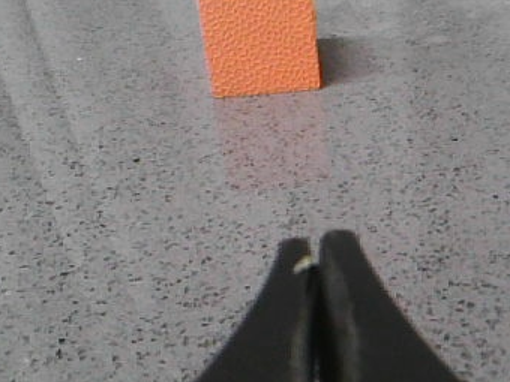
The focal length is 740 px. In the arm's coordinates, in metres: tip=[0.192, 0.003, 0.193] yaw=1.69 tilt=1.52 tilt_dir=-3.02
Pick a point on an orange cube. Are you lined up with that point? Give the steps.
Orange cube: pixel (260, 27)
Where the gripper would land if it went straight down: below the picture
Error right in the picture ≈ -0.038 m
Error up in the picture ≈ 0.273 m
Picture right, in the arm's axes = (cos(yaw), sin(yaw)) = (cos(1.69), sin(1.69)) = (-0.119, 0.993)
Picture up, in the arm's axes = (-sin(yaw), cos(yaw)) = (-0.993, -0.119)
Move = error right * picture right + error up * picture up = -0.038 * (-0.119, 0.993) + 0.273 * (-0.993, -0.119) = (-0.267, -0.070) m
New position = tip + move = (0.192, 0.003) + (-0.267, -0.070) = (-0.075, -0.067) m
Length of the move = sqrt((-0.267)^2 + (-0.070)^2) = 0.276 m
Lined up (within 0.02 m)? 0.276 >= 0.02, so no
